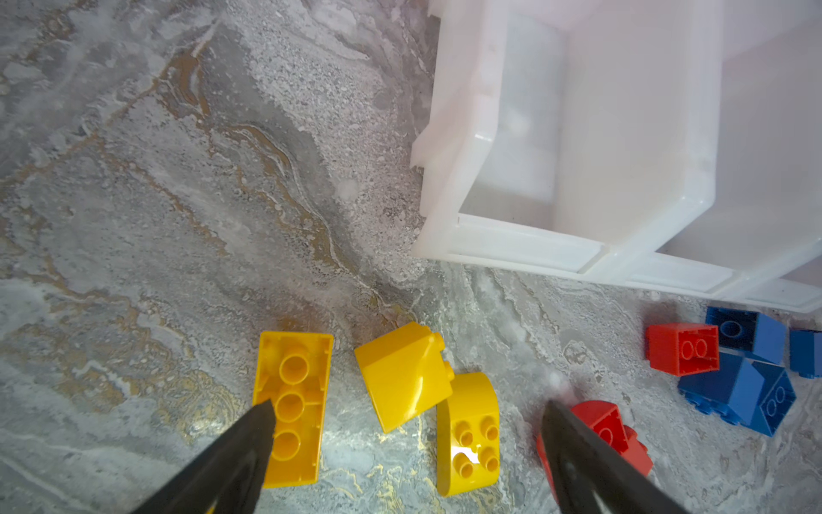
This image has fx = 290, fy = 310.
Estimate the yellow lego seen at <406, 372>'s real width, not how big it looks in the image.
Options: 1.8cm | 3.9cm
3.9cm

depth of the red lego seen at <683, 345>
Options: 44.6cm | 21.5cm | 92.7cm
21.5cm

Give me the depth of the yellow lego seen at <406, 372>.
Options: 14.2cm | 7.3cm
14.2cm

